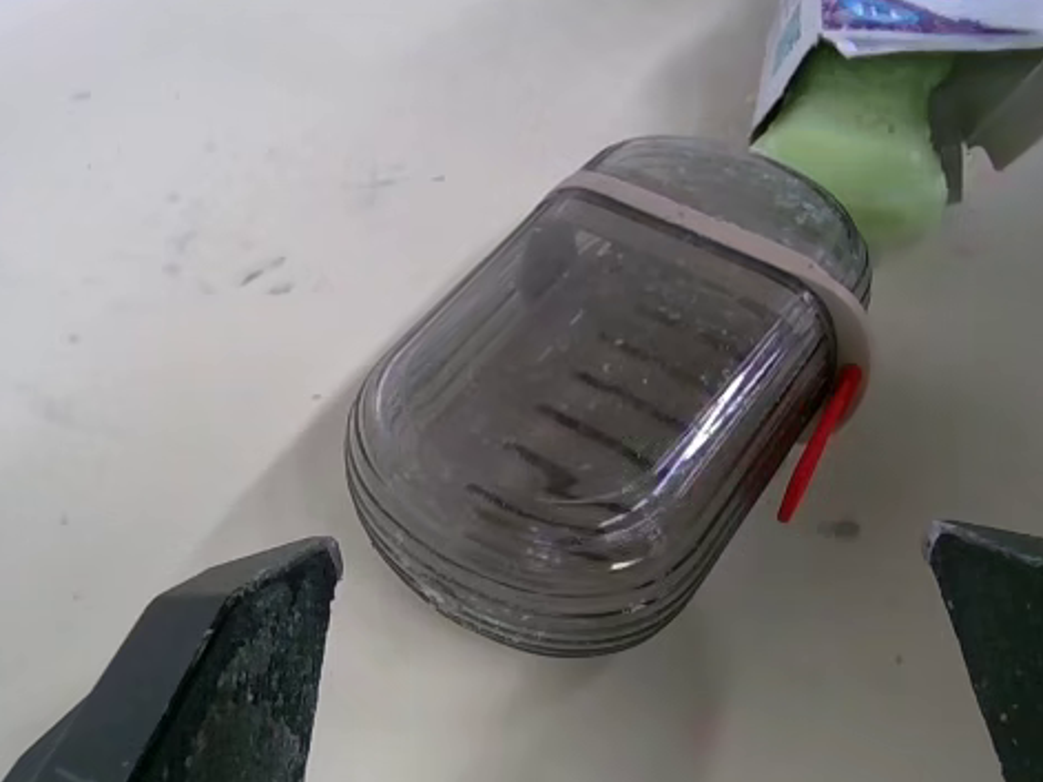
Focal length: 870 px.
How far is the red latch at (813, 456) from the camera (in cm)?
15.9
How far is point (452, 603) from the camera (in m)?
0.135
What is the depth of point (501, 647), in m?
0.148
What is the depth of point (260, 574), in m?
0.083
